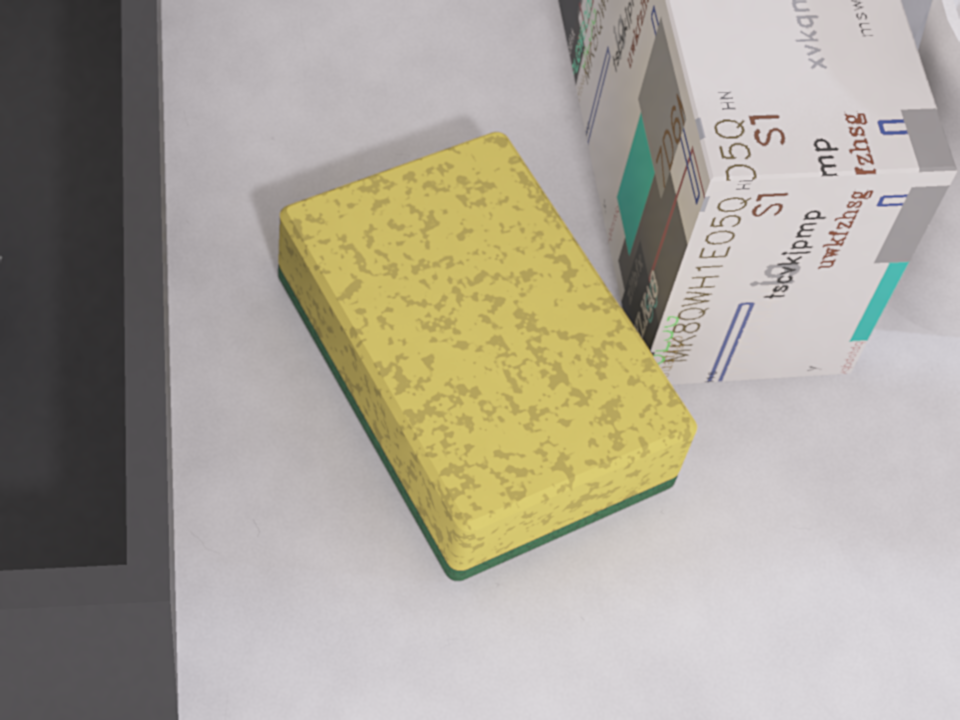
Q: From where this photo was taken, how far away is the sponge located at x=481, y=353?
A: roughly 49.9 cm
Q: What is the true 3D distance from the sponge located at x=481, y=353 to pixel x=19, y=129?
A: roughly 16.2 cm
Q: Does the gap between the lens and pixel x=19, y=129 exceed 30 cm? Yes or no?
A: yes
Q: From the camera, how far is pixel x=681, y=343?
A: roughly 51.9 cm
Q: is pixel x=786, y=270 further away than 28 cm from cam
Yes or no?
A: yes
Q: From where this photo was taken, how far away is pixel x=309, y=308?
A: roughly 52.3 cm
